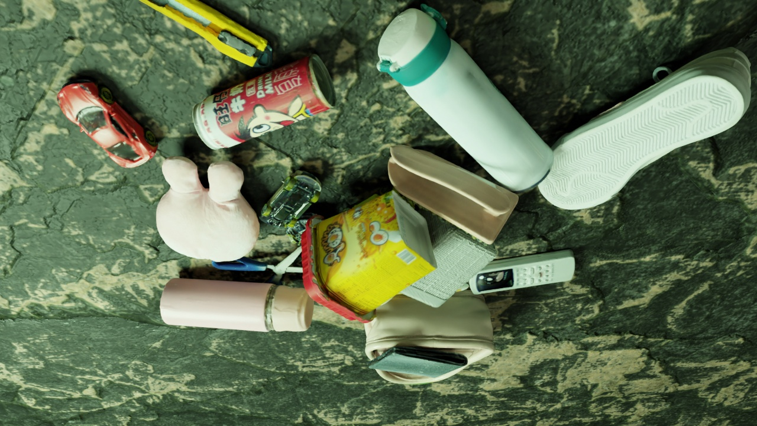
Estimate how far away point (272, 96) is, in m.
0.505
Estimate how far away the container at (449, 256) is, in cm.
67.8
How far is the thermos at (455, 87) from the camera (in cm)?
53.7
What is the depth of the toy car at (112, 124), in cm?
55.6
